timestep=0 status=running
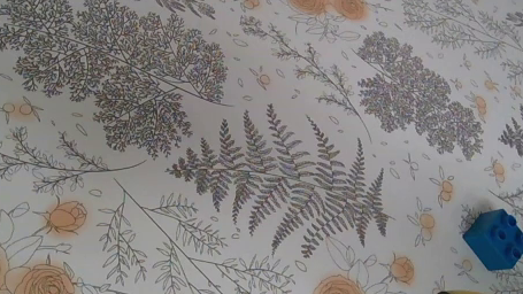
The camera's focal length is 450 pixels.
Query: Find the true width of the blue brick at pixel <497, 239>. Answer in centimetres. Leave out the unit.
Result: 3.5
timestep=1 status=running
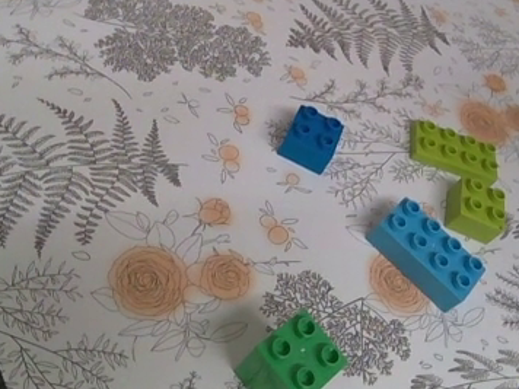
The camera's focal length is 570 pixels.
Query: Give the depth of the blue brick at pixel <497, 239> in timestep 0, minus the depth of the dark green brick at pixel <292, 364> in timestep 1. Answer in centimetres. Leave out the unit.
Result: 6.7
